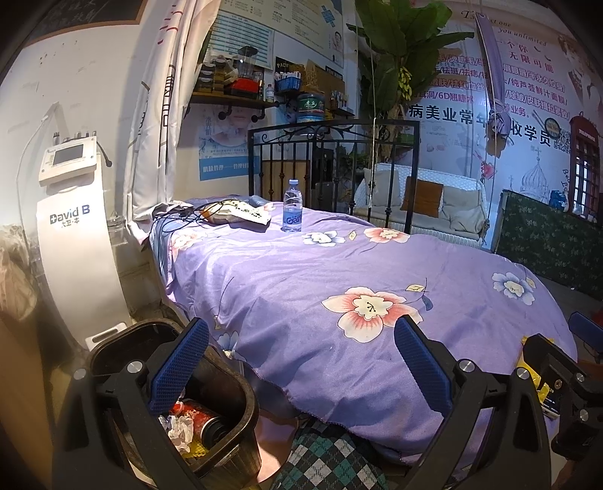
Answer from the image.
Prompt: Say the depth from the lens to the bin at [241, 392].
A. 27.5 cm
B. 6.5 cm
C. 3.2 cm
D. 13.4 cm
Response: A

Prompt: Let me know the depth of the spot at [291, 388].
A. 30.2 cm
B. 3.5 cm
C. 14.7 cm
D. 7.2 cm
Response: A

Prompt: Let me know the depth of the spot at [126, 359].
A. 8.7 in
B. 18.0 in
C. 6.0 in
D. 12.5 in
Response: D

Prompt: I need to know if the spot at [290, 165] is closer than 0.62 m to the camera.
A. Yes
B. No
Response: B

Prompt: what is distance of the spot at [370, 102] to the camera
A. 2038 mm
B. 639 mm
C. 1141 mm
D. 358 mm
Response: A

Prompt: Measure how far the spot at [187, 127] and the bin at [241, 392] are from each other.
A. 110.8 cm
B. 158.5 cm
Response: B

